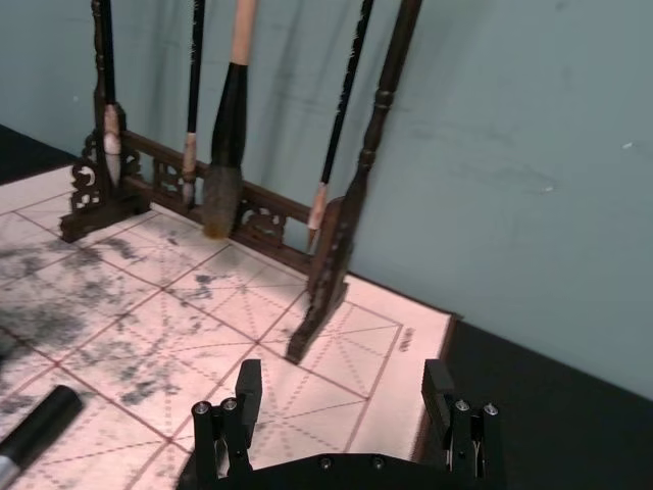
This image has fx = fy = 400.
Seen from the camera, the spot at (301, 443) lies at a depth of 26 cm.
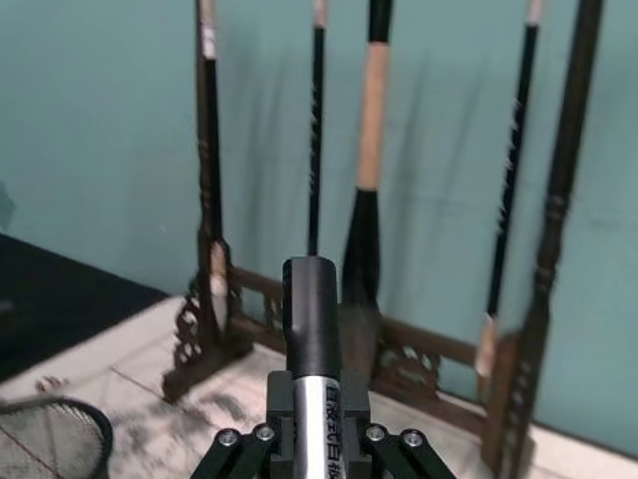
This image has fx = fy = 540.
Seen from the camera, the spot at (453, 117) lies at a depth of 41 cm.
